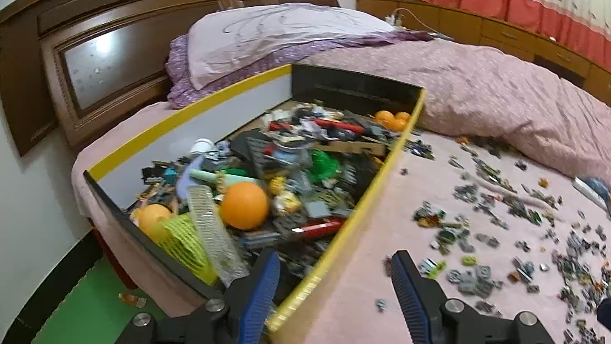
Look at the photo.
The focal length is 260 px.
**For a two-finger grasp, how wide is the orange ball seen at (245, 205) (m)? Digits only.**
0.039

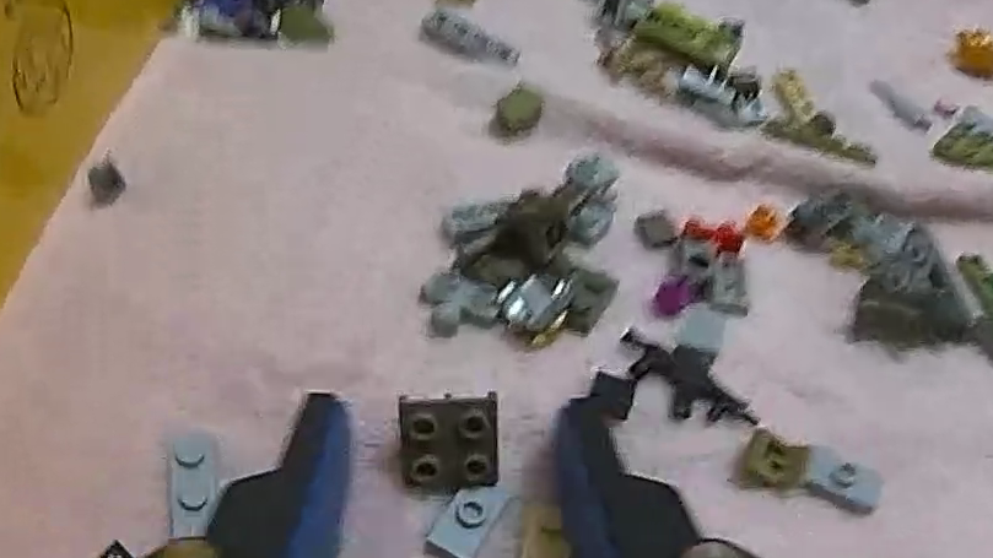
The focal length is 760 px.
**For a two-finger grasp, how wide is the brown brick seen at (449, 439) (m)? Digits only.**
0.017

